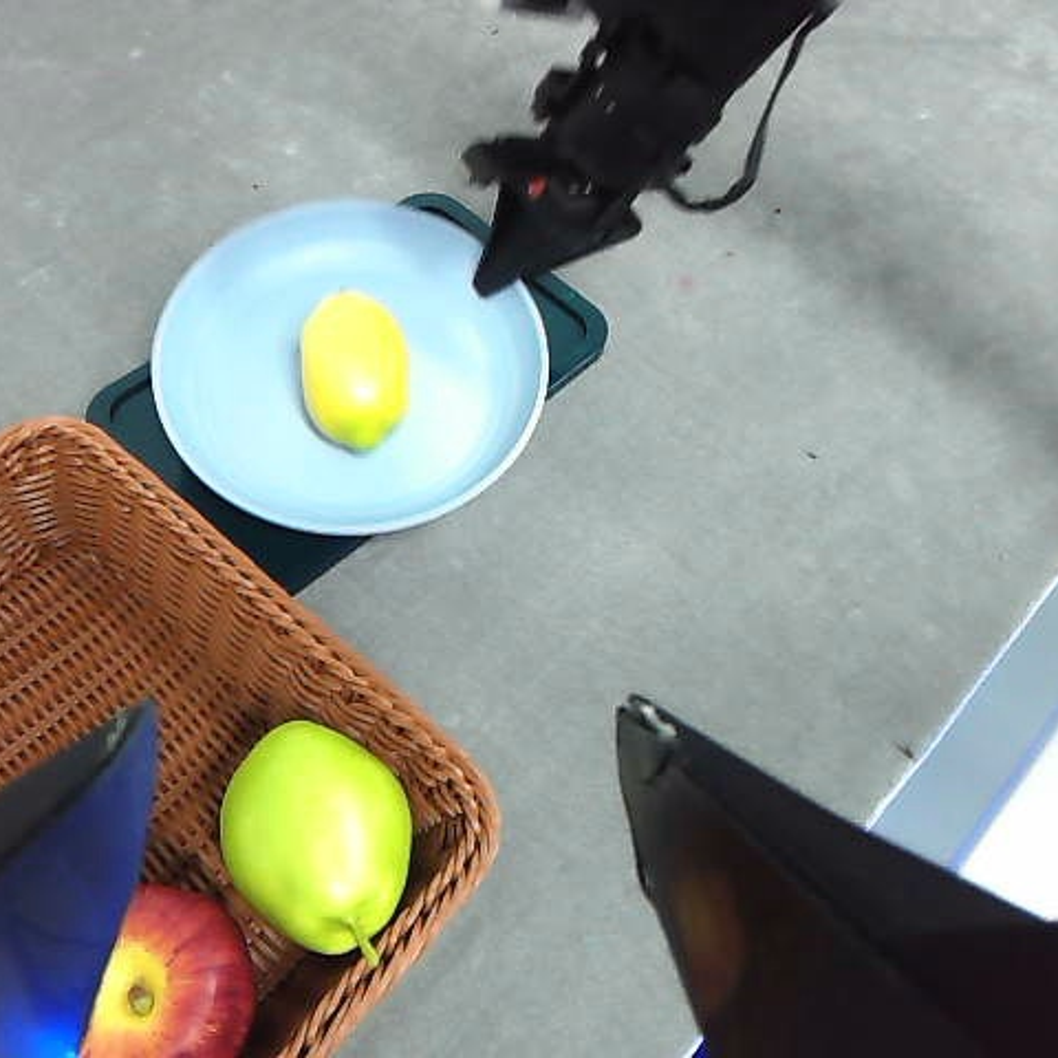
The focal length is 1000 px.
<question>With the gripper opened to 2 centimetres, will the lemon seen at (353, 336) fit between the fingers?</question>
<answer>no</answer>
